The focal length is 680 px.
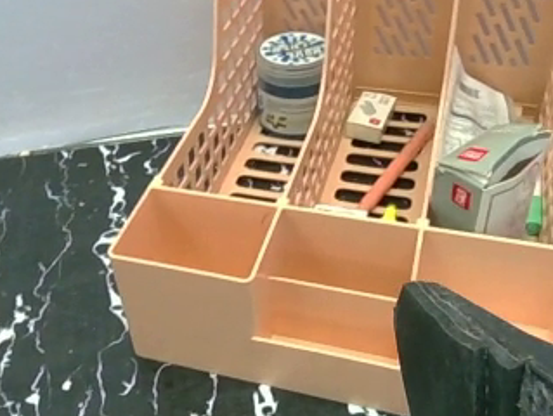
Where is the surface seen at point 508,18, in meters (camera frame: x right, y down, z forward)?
(0.179, -0.147, 0.541)

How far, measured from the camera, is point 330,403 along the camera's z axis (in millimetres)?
394

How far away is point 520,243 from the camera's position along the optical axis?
1.186ft

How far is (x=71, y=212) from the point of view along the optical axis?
0.531m

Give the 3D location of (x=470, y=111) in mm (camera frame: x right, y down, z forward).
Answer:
(150, -75, 542)

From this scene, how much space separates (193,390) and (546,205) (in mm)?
254

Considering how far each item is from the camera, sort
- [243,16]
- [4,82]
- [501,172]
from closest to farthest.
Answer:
[501,172], [243,16], [4,82]

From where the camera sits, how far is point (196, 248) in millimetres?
424

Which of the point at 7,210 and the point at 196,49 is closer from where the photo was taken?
the point at 7,210

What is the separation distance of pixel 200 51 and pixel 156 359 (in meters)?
0.300

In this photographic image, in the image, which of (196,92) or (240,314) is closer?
(240,314)

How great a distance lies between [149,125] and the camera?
0.626 m

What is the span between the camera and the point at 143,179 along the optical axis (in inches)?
22.14

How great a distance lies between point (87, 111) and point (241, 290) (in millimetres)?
330

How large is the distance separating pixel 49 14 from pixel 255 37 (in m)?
0.174

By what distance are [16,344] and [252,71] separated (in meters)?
0.291

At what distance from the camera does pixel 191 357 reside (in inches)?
16.09

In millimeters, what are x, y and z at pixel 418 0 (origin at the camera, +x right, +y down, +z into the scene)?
(112, -164, 551)

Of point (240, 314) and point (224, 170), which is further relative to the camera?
point (224, 170)

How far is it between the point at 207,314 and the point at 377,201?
189 millimetres

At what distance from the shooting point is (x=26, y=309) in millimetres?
454

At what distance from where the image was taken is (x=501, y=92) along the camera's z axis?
1.908 feet

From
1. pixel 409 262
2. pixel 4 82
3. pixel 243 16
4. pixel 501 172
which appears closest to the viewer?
pixel 501 172
